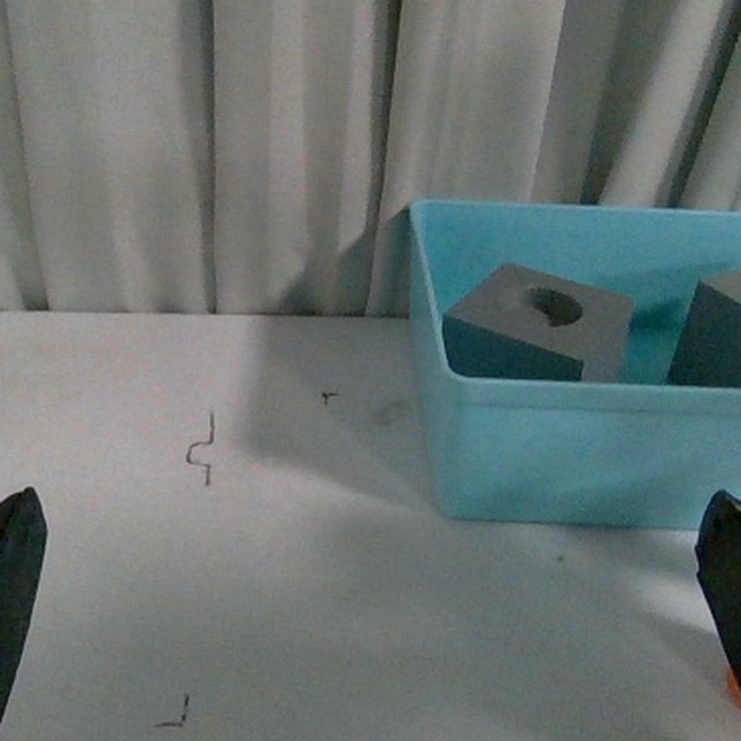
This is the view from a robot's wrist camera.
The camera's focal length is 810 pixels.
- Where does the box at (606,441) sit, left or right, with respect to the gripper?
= right
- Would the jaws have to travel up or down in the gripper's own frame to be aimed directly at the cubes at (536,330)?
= down
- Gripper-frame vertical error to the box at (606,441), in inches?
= down 7.5
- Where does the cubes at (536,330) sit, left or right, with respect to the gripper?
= right
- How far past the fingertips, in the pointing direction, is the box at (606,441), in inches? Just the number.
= 10.1
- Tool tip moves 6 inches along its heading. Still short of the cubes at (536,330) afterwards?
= yes
